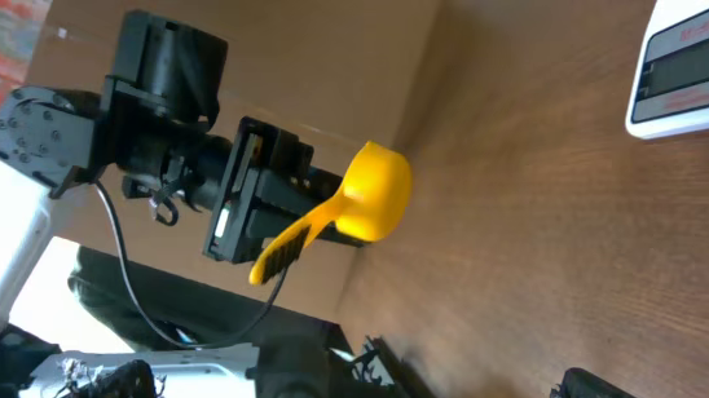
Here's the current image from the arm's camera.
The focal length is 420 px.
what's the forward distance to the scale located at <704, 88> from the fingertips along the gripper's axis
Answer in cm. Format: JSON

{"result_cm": 15.7}

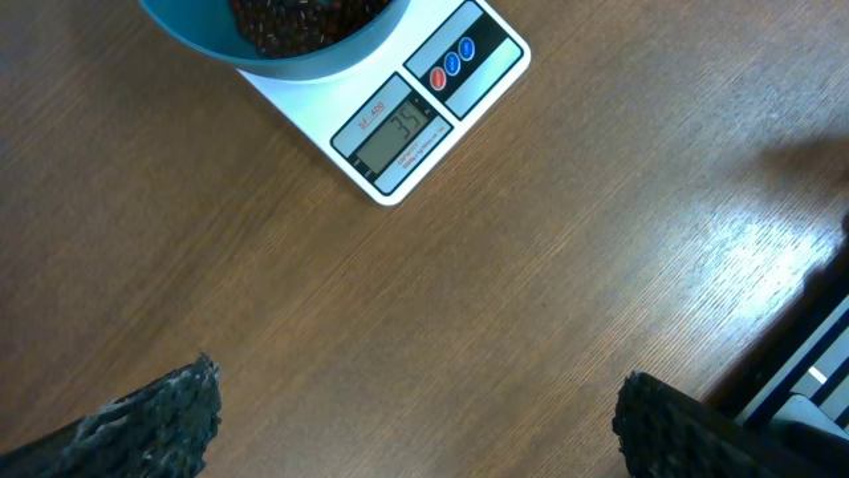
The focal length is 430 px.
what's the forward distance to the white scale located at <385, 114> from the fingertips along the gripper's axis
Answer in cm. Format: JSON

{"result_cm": 23.2}

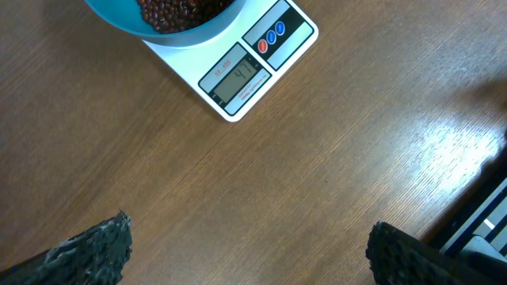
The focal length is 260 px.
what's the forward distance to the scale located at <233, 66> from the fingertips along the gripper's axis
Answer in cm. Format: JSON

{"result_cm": 23.2}

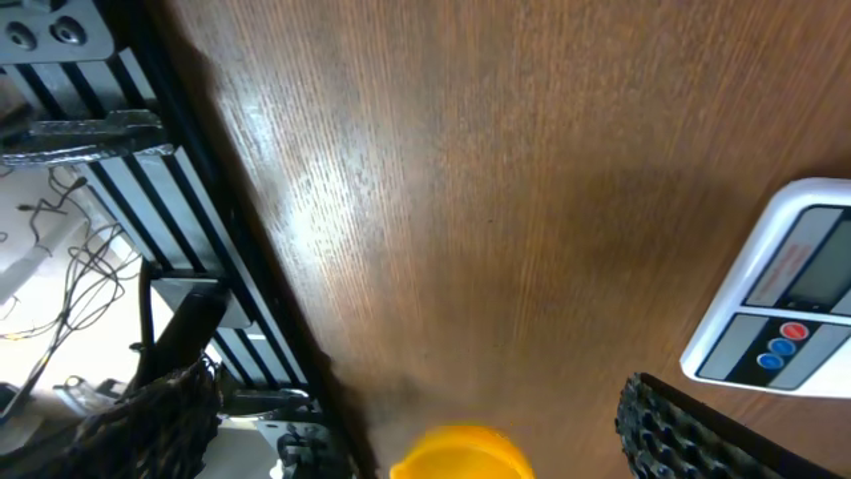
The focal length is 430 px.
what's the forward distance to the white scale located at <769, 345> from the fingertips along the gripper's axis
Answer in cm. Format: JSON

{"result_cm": 12.0}

